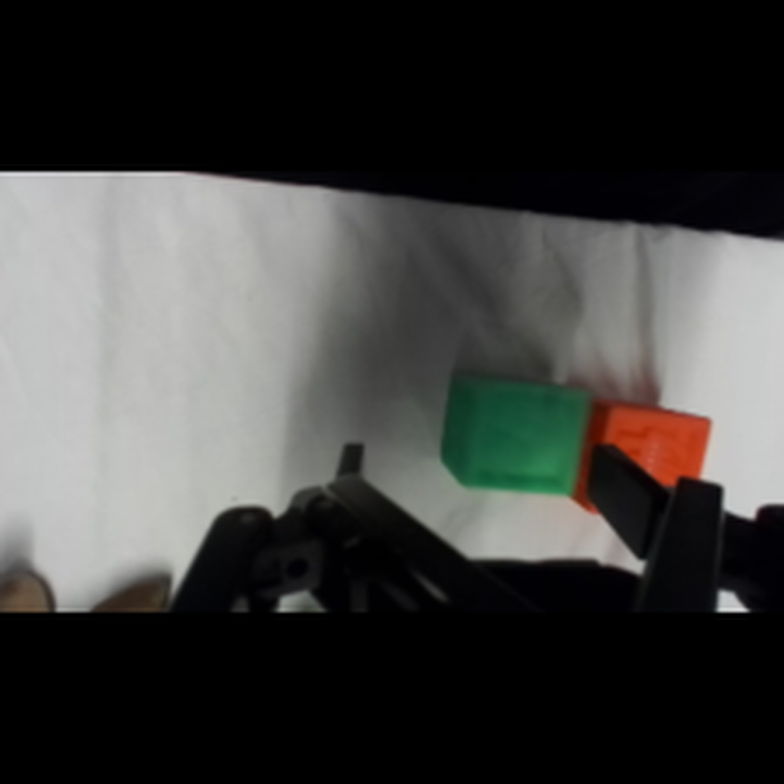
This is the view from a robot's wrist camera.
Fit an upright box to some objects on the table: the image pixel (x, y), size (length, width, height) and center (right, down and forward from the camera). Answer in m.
- green cube: [498, 435]; [0.067, 0.056, 0.041]; [0.064, 0.022, 0.235] m

